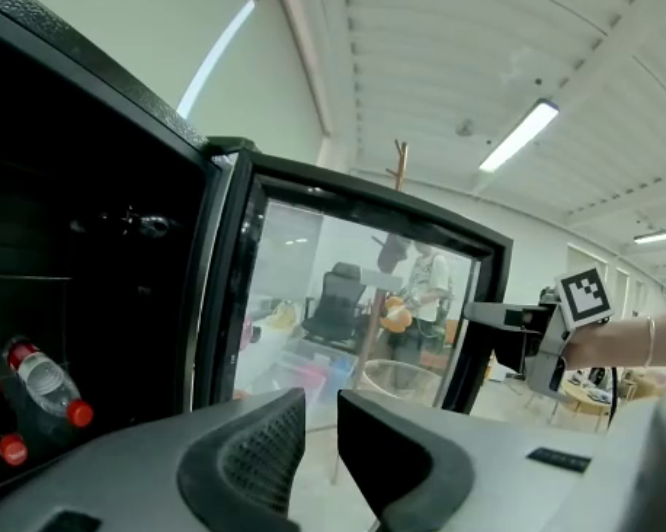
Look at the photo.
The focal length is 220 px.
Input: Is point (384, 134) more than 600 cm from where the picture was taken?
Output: no
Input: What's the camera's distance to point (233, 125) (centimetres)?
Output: roughly 96.9 cm
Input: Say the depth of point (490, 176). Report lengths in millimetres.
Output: roughly 2665 mm
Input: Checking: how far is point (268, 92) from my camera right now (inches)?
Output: roughly 45.6 in
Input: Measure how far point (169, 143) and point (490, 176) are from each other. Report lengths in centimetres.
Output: roughly 364.0 cm
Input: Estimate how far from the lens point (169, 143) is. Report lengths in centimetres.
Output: roughly 16.4 cm
